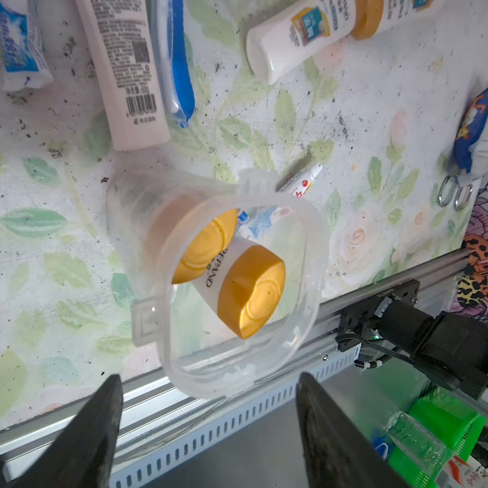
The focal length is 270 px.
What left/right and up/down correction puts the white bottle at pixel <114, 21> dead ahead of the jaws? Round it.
Left by 2 inches, then up by 5 inches
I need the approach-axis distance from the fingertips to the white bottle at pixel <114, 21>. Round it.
5 inches
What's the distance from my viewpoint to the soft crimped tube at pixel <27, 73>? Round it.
6 inches
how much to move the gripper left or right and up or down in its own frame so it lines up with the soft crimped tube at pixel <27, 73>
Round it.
Left by 4 inches, then up by 4 inches
